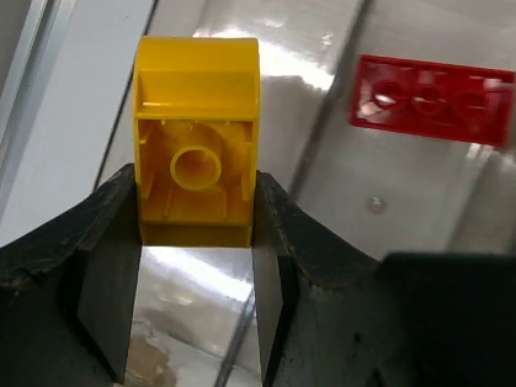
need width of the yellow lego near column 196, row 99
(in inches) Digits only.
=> 1.2
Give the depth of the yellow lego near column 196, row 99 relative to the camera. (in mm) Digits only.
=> 122
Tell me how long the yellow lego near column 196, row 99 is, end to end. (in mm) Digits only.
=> 57
